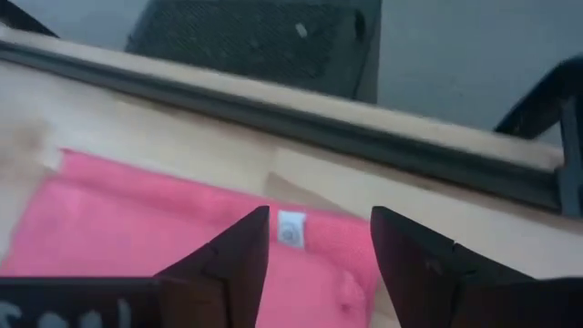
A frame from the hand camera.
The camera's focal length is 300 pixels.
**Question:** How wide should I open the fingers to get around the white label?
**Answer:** 0.020 metres.

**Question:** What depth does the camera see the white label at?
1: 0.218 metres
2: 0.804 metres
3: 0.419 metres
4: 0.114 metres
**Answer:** 1: 0.218 metres

